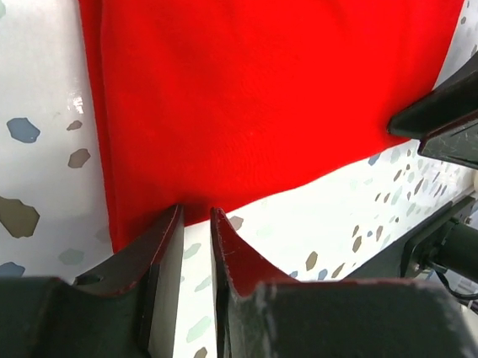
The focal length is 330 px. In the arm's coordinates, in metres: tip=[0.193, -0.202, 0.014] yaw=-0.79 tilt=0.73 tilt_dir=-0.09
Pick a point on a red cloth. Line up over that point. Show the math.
Red cloth: pixel (252, 73)
Where the gripper would land: (187, 206)
Gap right in the picture ≈ 0.035 m
Gap up in the picture ≈ 0.058 m
Picture right, in the arm's axes = (cos(yaw), sin(yaw)) = (cos(-0.79), sin(-0.79)) = (0.704, -0.710)
Picture up, in the arm's axes = (-sin(yaw), cos(yaw)) = (0.710, 0.704)
Move = gap right × picture right + gap up × picture up = 0.035 × (0.704, -0.710) + 0.058 × (0.710, 0.704) = (0.066, 0.016) m
Goal = tip + move = (0.193, -0.202) + (0.066, 0.016) = (0.259, -0.186) m
Length of the move = √(0.066² + 0.016²) = 0.068 m
Already lined up (within 0.02 m)? 0.068 ≥ 0.02, so no
